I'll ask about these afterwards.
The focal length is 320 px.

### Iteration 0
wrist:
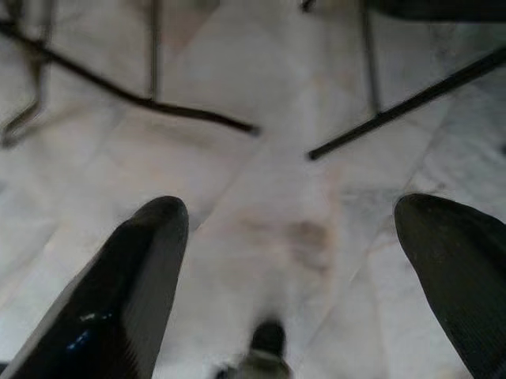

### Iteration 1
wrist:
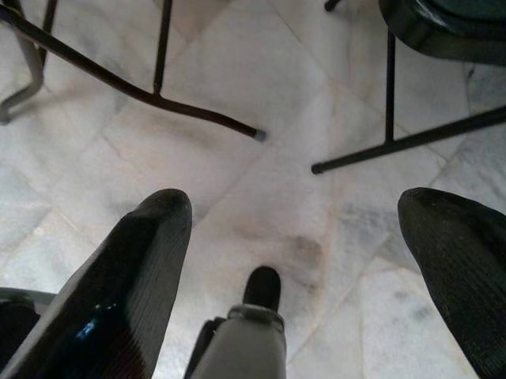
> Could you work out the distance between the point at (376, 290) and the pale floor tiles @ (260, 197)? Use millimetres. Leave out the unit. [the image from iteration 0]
297
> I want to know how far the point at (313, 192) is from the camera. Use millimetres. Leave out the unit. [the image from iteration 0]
693
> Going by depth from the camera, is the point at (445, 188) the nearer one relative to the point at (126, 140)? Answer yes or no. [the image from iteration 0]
Yes.
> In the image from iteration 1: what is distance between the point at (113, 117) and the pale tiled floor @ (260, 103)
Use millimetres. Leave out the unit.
348
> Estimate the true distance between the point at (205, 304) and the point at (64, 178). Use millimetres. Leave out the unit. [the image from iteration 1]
424
